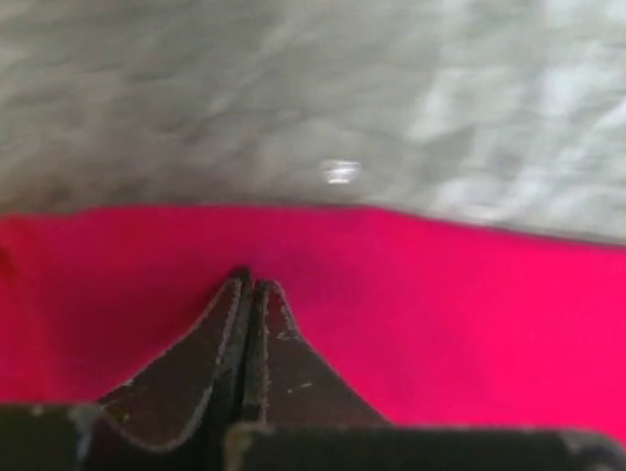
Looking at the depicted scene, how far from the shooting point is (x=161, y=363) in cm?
9.5

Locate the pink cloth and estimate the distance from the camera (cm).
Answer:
[513,332], 21.3 cm

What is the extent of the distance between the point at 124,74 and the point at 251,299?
5.3 cm

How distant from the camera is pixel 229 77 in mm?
146

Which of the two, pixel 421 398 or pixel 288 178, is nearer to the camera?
pixel 288 178

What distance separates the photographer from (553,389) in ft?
0.759

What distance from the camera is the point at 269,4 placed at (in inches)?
5.65

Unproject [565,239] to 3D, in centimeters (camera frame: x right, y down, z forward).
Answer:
(7.6, 0.1, 20.8)

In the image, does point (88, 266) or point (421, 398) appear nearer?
point (88, 266)

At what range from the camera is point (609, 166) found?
8.04 inches

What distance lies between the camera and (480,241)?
193mm

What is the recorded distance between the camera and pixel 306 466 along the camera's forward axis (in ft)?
0.107

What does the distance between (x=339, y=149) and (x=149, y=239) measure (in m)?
0.050

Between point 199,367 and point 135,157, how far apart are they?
0.215 ft

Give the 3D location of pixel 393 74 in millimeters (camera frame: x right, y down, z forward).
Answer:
(19, -38, 162)

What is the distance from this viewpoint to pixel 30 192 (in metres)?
0.138

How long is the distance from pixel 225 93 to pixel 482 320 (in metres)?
0.106

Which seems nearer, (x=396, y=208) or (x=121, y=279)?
(x=121, y=279)
